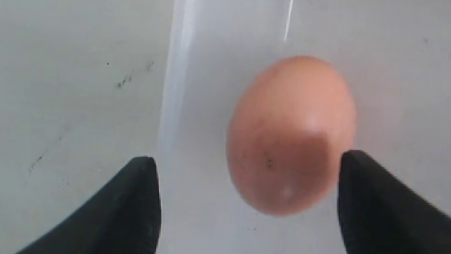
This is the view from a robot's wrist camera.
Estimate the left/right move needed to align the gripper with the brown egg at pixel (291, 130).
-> 1.4 centimeters to the right
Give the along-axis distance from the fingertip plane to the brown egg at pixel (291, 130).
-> 1.8 centimeters
